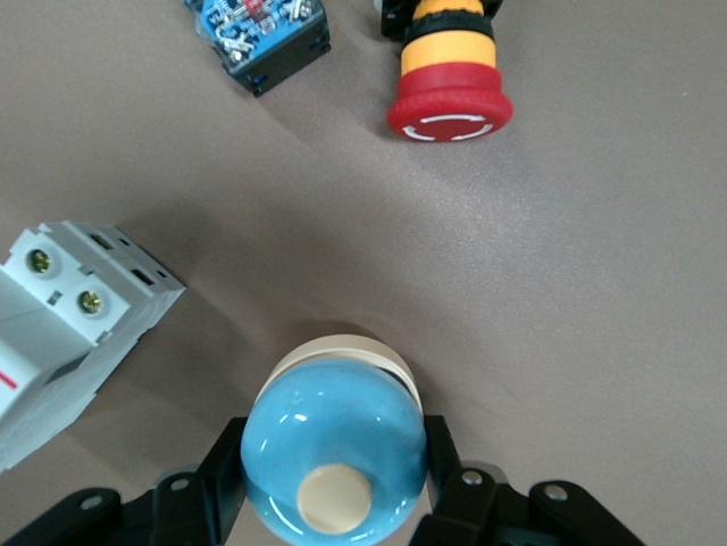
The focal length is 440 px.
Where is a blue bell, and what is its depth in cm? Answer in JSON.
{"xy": [334, 443], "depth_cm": 12.0}
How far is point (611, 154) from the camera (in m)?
0.156
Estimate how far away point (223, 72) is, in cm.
15.3
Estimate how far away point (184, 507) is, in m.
0.102
